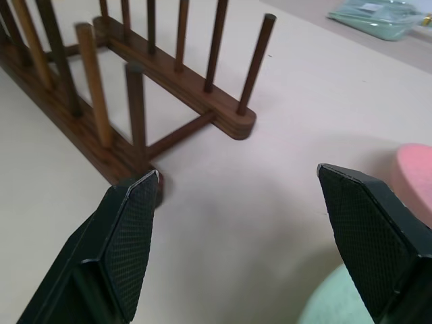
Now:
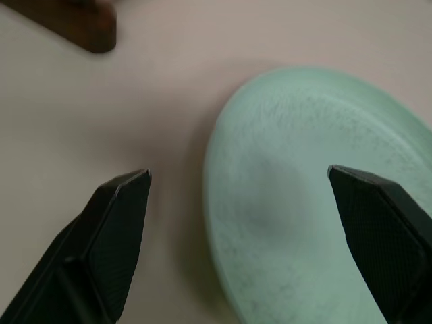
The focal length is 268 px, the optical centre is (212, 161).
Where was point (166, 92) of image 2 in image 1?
[251, 245]
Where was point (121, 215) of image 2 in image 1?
on the gripper
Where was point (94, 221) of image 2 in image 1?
on the gripper
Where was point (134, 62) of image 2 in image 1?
[226, 208]
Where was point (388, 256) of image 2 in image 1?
on the gripper
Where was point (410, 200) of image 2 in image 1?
on the gripper
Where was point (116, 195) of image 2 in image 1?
on the gripper
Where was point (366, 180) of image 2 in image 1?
on the gripper
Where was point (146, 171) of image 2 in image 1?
on the gripper
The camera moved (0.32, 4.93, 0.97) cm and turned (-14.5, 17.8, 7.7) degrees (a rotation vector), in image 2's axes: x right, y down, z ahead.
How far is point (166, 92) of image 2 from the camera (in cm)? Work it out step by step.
Same point in image 1: (251, 245)
Lens distortion: small
Corrected for the turn = (251, 245) rotated by (14.5, -17.8, -7.7) degrees = (173, 174)
Parallax in y = 174 - 92 = 82 px
Pixels from centre = 174 - 161 = 13 px
Depth = (focal length · move down - pixels from centre · move ahead) / parallax = (268 · 4.93 - 13 · 0.97) / 82 = (1321.24 - 12.61) / 82 = 1308.63 / 82 = 16.0 cm
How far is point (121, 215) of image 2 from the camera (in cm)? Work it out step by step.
Same point in image 1: it moves with the camera, so can't triangulate
Estimated depth ≈ 7.3 cm
